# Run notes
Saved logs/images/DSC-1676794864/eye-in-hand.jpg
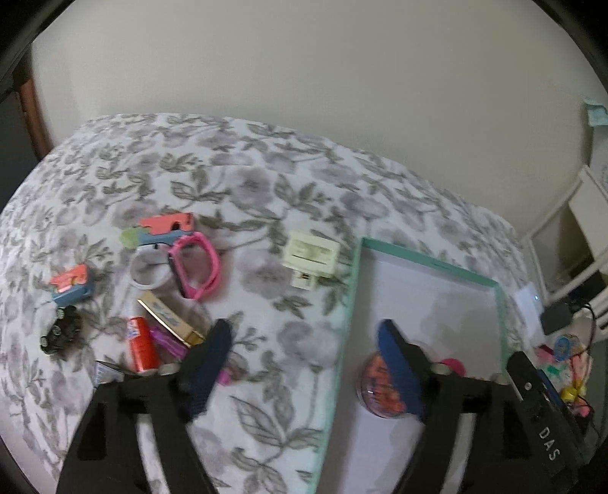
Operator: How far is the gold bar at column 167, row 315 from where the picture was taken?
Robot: 0.181 m.
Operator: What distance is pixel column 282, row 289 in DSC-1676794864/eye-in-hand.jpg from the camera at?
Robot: 0.234 m.
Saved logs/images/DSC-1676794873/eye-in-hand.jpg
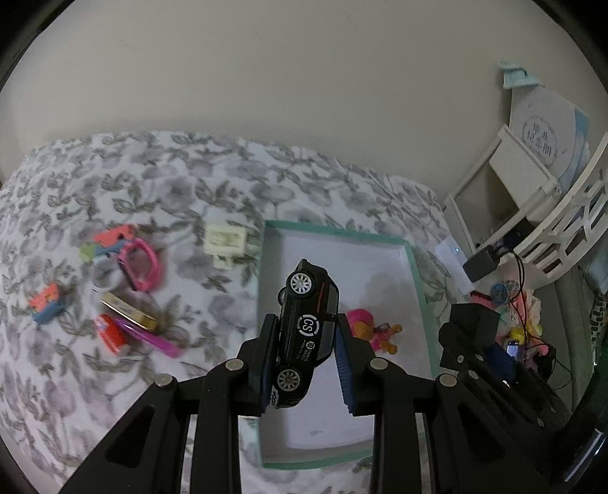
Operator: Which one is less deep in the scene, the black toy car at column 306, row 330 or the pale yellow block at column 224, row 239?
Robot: The black toy car.
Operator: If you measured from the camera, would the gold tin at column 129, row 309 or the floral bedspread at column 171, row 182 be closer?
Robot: The gold tin.
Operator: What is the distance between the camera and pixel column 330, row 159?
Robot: 0.466 m.
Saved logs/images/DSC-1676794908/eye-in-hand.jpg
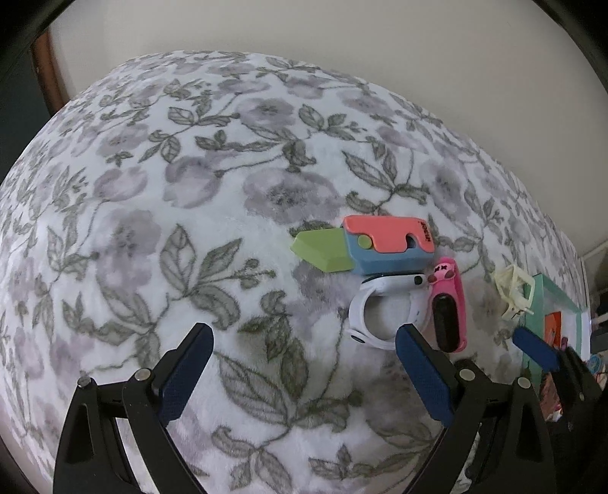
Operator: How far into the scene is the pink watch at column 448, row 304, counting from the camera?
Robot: 0.123 m.
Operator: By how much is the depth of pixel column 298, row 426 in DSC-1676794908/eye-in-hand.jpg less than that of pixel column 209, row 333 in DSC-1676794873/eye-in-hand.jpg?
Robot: 0.124 m.
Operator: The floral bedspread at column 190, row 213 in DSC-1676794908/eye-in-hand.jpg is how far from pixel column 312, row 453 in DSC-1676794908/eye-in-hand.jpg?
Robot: 0.187 m.
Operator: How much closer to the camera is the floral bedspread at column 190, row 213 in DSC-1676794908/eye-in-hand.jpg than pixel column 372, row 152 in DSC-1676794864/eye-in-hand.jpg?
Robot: 0.251 m.
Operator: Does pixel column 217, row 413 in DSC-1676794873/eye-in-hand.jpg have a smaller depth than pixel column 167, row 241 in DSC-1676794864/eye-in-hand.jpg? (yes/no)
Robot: Yes.
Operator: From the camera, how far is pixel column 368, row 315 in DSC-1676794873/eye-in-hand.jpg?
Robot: 0.258 m.
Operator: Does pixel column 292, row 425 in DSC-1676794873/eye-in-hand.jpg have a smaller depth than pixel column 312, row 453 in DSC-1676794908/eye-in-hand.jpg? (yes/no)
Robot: No.
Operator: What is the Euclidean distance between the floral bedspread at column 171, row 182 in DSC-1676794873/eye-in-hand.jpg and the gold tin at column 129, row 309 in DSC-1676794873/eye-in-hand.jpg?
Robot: 0.225 m.
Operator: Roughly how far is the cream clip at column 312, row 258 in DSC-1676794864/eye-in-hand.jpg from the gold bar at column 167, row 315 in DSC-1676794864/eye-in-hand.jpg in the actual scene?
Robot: 0.149 m.
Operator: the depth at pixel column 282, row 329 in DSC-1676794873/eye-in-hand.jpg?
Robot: 0.101 m.
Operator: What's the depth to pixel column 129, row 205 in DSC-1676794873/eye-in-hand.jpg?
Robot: 0.290 m.
